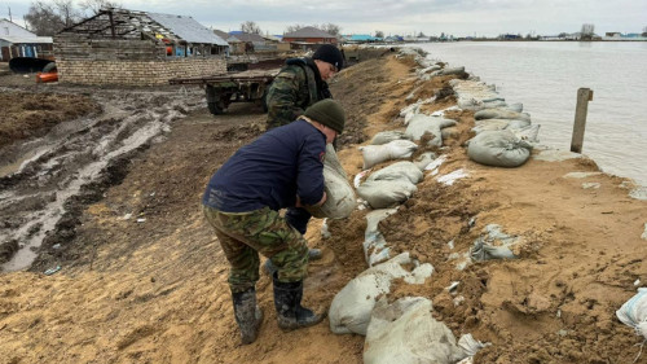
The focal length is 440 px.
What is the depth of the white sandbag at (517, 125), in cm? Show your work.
Edges: (506, 125), (530, 125)
Real span ~ 25.9 cm
Apparent span = 530 - 506 = 24 px
Depth = focal length * real span / apparent span = 440 * 25.9 / 24 = 474.8 cm
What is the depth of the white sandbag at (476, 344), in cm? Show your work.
Edges: (461, 335), (487, 346)
Real span ~ 11.2 cm
Apparent span = sqrt((487 - 461)**2 + (346 - 335)**2) = 28 px
Depth = focal length * real span / apparent span = 440 * 11.2 / 28 = 176.0 cm
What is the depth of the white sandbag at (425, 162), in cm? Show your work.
Edges: (418, 167), (434, 152)
Real span ~ 22.1 cm
Apparent span = sqrt((434 - 418)**2 + (167 - 152)**2) = 22 px
Depth = focal length * real span / apparent span = 440 * 22.1 / 22 = 442.0 cm
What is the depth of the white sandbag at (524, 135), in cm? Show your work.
Edges: (508, 130), (540, 126)
Real span ~ 32.5 cm
Apparent span = sqrt((540 - 508)**2 + (130 - 126)**2) = 32 px
Depth = focal length * real span / apparent span = 440 * 32.5 / 32 = 446.9 cm
